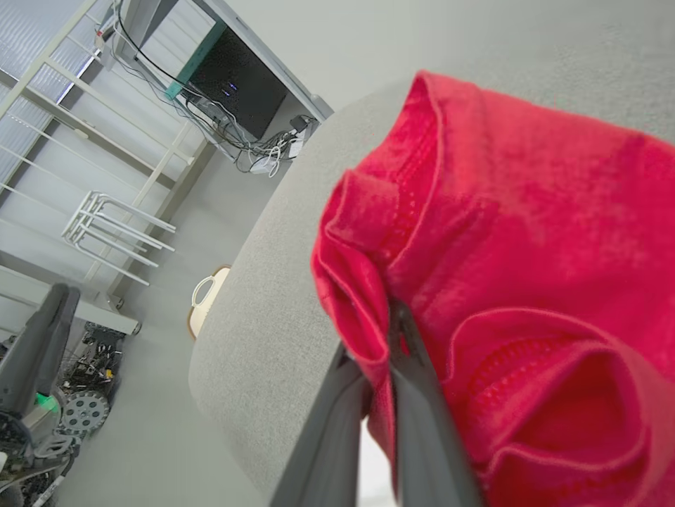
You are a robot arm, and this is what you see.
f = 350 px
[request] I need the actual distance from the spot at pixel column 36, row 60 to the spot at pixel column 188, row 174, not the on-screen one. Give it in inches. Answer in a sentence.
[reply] Between the spot at pixel column 36, row 60 and the spot at pixel column 188, row 174, the distance is 37.9 in.
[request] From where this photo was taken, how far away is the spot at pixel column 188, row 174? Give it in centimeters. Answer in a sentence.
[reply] The estimated depth of the spot at pixel column 188, row 174 from the camera is 259.8 cm.
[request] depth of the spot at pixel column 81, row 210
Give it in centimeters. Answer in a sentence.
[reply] The camera is separated from the spot at pixel column 81, row 210 by 202.8 cm.
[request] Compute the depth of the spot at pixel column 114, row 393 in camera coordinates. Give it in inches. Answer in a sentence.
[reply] The distance from the camera to the spot at pixel column 114, row 393 is 75.9 in.
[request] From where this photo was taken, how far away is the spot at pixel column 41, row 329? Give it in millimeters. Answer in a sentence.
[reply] Looking through the camera, the spot at pixel column 41, row 329 is about 229 mm away.
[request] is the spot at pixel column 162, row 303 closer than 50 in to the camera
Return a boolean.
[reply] false
